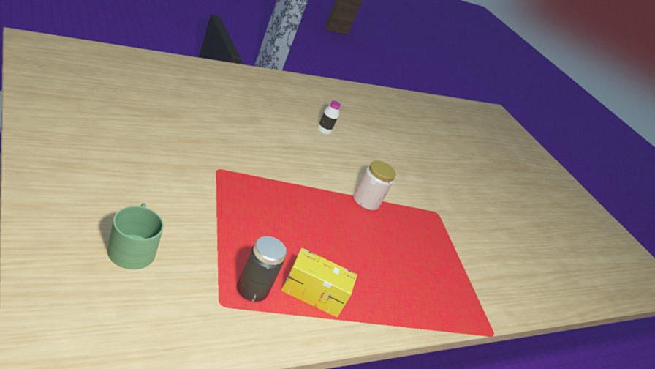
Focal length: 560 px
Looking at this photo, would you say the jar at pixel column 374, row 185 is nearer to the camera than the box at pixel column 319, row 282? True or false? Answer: False
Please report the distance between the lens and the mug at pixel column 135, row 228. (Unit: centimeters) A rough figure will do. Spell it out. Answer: One hundred nine centimetres
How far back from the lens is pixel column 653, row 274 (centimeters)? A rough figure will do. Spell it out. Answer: One hundred seventy-nine centimetres
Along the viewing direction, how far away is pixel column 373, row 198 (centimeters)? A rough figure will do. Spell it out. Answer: One hundred forty-four centimetres
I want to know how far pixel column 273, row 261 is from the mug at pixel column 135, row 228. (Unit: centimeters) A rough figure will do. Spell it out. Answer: Twenty-nine centimetres
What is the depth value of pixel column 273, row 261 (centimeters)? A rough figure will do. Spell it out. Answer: One hundred two centimetres
